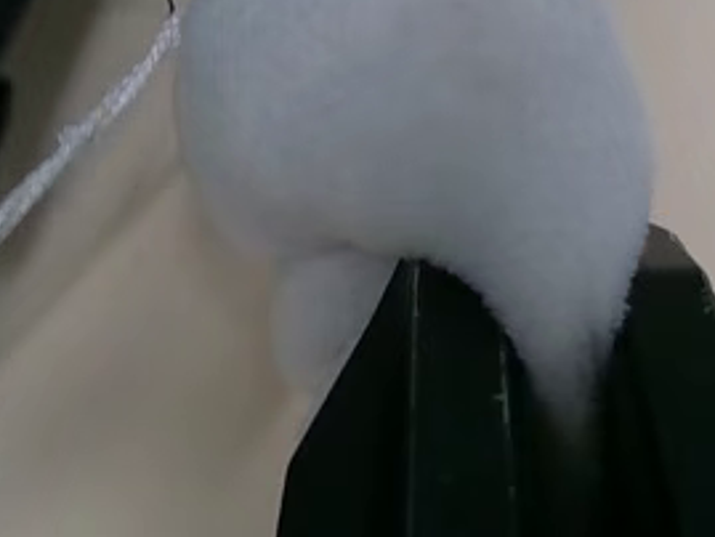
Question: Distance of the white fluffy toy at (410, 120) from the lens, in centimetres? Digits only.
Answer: 7.9

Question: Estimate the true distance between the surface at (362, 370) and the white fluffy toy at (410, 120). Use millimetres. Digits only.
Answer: 20

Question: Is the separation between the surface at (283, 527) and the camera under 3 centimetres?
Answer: No.

